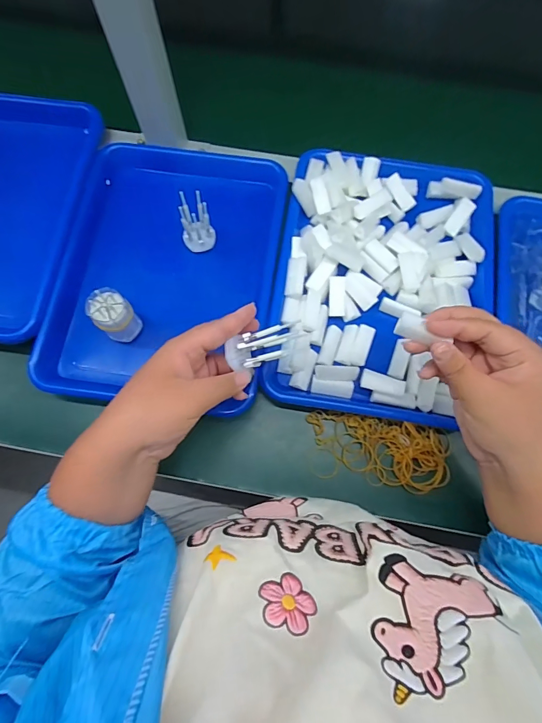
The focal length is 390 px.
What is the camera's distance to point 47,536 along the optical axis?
295 mm

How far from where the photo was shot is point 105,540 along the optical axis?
0.315 m

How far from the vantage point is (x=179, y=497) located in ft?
1.763

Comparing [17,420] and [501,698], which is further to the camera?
[17,420]

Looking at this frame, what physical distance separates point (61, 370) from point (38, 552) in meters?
0.213

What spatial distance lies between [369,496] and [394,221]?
0.337 m

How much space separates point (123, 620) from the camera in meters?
0.209

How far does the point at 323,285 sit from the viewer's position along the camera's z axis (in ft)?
1.486

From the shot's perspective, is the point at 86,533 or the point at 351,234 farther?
the point at 351,234

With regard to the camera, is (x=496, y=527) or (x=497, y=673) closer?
(x=497, y=673)

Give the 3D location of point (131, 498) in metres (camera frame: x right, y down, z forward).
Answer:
(-0.116, 0.114, 0.325)

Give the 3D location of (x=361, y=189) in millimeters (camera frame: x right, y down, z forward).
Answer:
(112, -213, 485)

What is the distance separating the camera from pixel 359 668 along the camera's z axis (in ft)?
0.643

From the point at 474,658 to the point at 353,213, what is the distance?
0.433 m

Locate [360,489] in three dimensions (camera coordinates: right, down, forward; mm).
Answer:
(96, 138, 420)

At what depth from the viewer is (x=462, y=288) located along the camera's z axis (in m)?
0.468

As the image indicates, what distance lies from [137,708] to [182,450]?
277mm

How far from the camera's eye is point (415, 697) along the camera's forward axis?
0.197 m

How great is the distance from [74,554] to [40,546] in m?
0.025

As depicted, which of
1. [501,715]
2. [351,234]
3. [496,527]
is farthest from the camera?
[351,234]

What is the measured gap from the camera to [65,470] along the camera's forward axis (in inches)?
12.19

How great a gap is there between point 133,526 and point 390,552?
213 mm

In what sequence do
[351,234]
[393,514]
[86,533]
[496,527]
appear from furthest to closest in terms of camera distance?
[351,234]
[393,514]
[496,527]
[86,533]
